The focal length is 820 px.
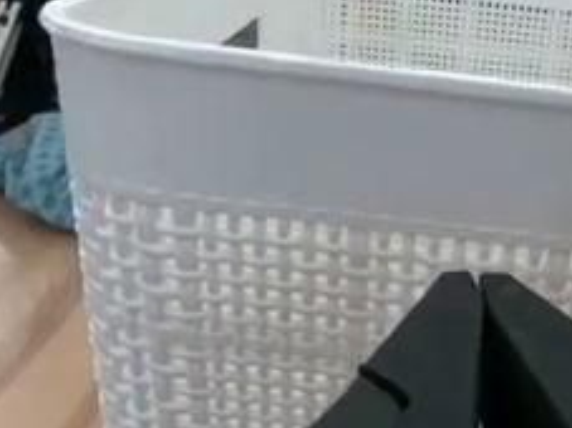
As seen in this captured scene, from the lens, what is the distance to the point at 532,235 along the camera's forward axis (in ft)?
0.363

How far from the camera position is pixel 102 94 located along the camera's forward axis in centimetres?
11.8

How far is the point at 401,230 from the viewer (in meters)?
0.115

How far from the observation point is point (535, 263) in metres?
0.113

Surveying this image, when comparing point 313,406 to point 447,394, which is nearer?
point 447,394

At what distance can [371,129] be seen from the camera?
4.26 inches

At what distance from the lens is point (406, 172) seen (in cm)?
11.0

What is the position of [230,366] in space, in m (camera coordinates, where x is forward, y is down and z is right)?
(0.133, 0.024, -0.008)

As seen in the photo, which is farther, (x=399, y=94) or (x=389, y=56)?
(x=389, y=56)

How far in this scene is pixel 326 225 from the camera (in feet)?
0.384

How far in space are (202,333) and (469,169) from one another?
50 millimetres

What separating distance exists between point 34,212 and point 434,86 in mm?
495

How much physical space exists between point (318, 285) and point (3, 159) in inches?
21.10

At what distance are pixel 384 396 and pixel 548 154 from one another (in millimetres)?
49

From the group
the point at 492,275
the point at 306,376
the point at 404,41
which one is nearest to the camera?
the point at 492,275

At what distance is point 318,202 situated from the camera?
11.6 cm

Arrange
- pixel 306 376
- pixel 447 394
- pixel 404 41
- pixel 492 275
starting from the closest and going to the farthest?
pixel 447 394
pixel 492 275
pixel 306 376
pixel 404 41

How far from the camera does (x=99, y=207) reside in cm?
12.8

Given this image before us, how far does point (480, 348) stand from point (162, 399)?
2.77 inches

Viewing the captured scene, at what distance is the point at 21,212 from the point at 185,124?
19.26 inches

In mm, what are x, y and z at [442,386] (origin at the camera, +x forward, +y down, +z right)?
(71, 15, 14)

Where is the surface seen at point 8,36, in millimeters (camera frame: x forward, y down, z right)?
(720, -152, -232)

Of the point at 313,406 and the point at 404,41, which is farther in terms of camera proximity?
the point at 404,41
